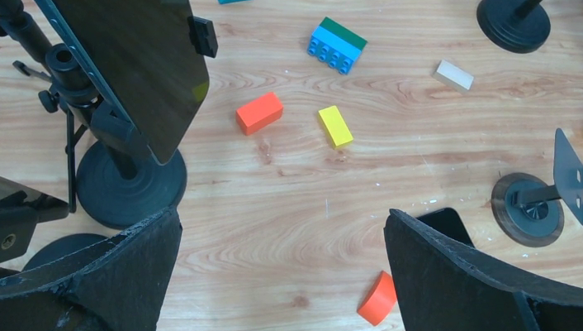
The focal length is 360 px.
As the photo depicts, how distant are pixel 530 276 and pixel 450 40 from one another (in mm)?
520

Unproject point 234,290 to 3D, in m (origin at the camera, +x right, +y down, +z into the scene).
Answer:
(-0.059, 0.128, 0.360)

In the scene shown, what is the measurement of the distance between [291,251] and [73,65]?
0.267m

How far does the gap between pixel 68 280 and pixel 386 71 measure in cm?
47.5

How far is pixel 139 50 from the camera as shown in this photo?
16.1cm

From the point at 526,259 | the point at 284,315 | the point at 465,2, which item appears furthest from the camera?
the point at 465,2

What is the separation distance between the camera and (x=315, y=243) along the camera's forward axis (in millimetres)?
390

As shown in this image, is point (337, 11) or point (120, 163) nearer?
point (120, 163)

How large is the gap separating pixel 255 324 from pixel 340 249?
0.390ft

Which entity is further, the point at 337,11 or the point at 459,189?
the point at 337,11

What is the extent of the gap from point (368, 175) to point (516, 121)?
9.35 inches

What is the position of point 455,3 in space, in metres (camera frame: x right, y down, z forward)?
(0.252, -0.249, 0.555)

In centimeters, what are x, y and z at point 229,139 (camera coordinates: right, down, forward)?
(-7.2, -3.0, 41.8)

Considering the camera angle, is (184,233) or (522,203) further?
(522,203)

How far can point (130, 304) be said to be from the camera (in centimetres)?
9.9

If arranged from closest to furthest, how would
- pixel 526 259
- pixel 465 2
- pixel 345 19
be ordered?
pixel 526 259
pixel 345 19
pixel 465 2

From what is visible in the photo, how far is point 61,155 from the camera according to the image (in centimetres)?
38.1

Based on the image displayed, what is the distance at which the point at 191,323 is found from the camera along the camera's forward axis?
0.343 m

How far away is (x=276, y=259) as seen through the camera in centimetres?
37.7

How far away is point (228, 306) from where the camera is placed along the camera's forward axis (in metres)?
0.354

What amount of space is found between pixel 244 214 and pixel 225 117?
12.0 cm

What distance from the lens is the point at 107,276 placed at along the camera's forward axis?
0.086 metres

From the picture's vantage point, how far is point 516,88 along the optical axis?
0.512 m
